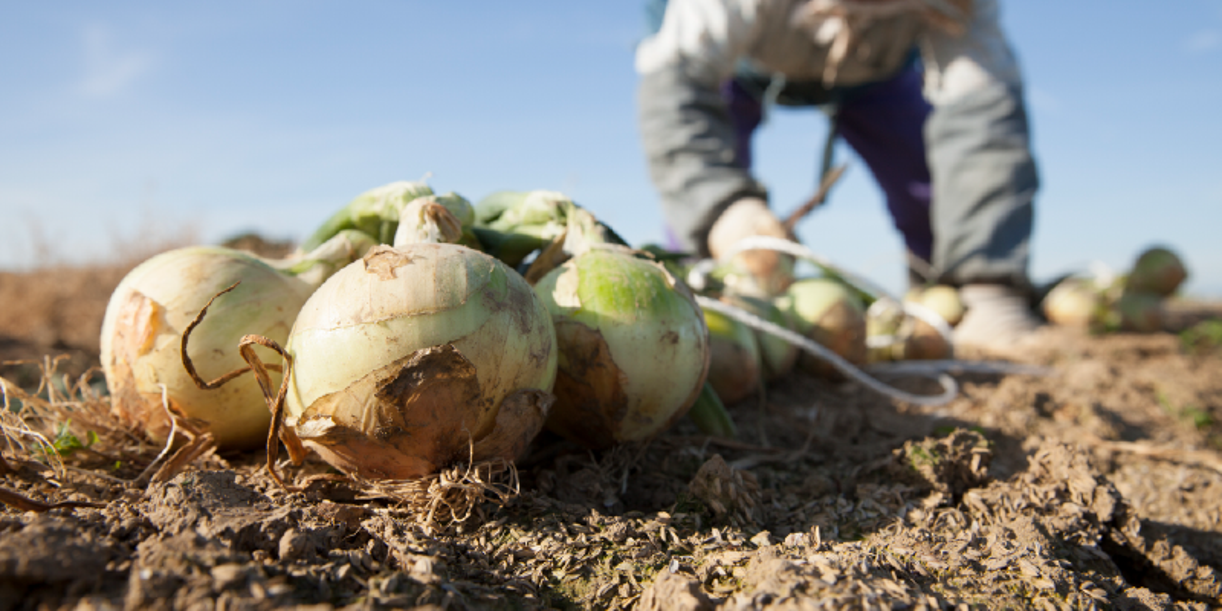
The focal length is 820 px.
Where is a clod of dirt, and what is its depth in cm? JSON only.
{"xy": [219, 510], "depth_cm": 23.9}
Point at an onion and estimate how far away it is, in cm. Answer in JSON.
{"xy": [232, 318], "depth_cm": 30.2}
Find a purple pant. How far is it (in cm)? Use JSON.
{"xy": [874, 142], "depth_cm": 108.3}
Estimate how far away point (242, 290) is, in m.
0.31
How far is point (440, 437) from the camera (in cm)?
26.1
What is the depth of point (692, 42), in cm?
80.9
